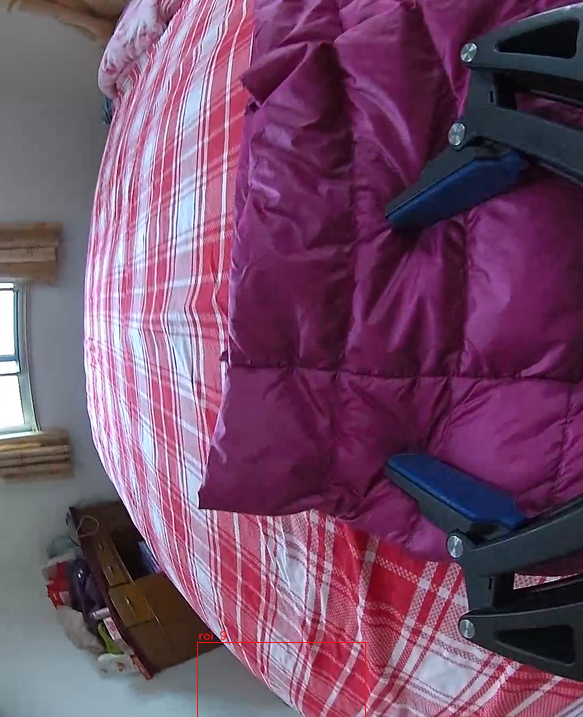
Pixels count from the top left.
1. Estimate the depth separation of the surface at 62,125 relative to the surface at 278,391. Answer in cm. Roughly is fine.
about 107 cm
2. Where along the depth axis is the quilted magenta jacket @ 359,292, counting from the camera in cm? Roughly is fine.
about 12 cm
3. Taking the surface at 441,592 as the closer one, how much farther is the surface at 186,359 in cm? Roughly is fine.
about 20 cm
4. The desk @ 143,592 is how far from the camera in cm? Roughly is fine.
about 120 cm
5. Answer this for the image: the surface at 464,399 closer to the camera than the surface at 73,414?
yes
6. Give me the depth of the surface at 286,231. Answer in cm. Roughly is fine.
about 12 cm
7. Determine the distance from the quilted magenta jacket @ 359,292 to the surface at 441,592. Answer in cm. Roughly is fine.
about 17 cm
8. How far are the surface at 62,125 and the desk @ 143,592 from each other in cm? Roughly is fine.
about 267 cm
